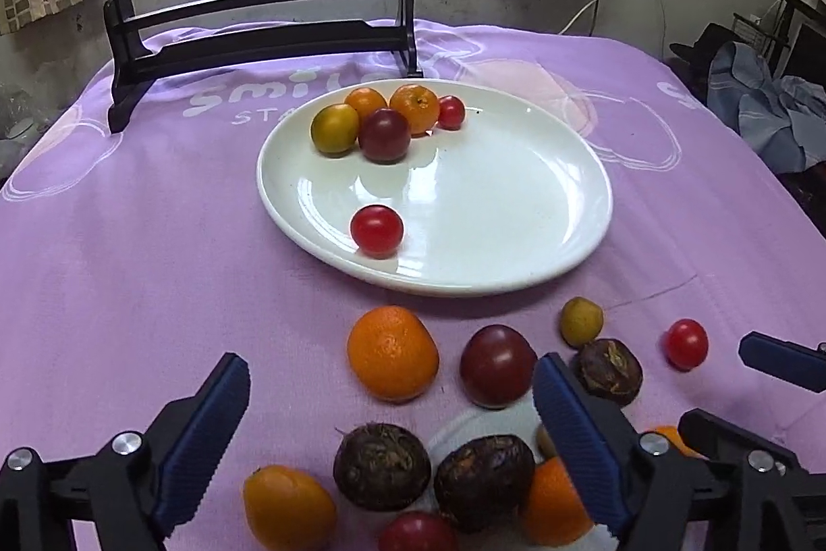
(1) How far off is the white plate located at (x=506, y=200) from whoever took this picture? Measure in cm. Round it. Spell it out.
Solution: thirty centimetres
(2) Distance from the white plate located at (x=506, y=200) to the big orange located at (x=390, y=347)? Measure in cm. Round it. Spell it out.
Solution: seventeen centimetres
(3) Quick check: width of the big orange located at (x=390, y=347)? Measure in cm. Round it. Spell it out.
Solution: four centimetres
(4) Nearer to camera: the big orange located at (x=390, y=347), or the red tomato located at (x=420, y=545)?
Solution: the red tomato
